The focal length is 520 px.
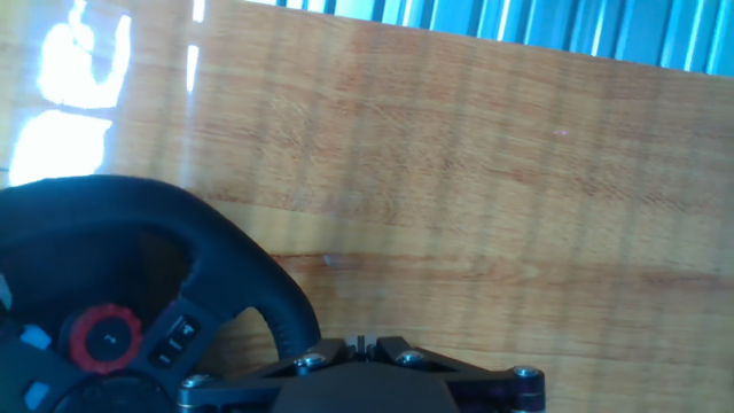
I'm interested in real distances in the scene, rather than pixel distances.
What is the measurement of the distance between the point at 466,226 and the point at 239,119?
21.0 cm

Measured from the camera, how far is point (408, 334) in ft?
1.448

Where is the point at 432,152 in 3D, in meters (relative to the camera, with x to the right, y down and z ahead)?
(0.053, -0.042, 0.434)

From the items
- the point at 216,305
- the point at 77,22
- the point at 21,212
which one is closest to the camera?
the point at 21,212

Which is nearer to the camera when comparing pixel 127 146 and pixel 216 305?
pixel 216 305

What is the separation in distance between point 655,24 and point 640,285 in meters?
0.218

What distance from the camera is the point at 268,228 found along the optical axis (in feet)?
1.432

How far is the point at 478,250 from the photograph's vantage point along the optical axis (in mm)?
439

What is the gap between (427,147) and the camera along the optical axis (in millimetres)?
434

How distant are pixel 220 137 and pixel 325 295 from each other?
0.159 meters

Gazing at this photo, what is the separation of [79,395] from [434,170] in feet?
0.958

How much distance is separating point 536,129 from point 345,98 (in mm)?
161

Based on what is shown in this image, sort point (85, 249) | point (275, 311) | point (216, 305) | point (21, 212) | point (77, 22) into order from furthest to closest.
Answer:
point (77, 22) > point (275, 311) > point (216, 305) > point (85, 249) > point (21, 212)

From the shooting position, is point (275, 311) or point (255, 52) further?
point (255, 52)

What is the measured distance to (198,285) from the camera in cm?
30.9

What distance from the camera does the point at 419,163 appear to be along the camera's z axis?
17.12 inches

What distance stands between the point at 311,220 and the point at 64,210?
8.23 inches

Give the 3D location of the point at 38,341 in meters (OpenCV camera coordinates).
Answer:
(-0.160, 0.067, 0.251)

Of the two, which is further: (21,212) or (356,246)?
(356,246)

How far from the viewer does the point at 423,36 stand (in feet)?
1.410

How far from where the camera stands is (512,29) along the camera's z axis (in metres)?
0.433

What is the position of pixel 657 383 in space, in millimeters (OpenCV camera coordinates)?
(246, 156, 446)

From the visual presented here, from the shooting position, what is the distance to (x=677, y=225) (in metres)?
0.440
